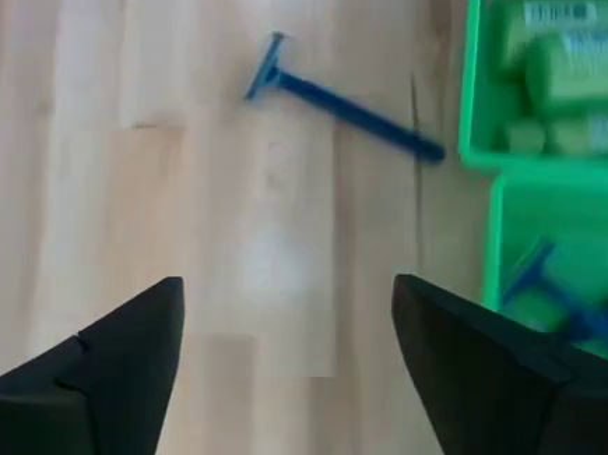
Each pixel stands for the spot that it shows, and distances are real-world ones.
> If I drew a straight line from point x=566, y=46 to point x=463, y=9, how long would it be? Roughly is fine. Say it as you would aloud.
seventy-six millimetres
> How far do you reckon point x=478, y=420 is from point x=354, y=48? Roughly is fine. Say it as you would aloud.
two hundred thirty-two millimetres
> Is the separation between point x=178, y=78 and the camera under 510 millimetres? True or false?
true
